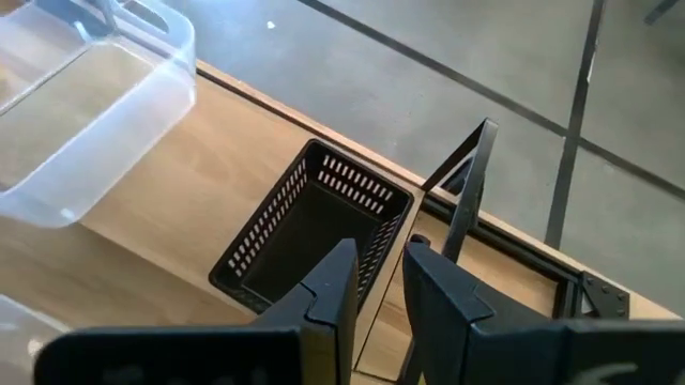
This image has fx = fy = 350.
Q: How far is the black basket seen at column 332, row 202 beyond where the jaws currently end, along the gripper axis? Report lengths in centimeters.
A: Around 24.3 cm to go.
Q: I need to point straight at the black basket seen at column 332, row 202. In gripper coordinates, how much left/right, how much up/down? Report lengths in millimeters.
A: Move the gripper 28 mm to the left and 81 mm down.
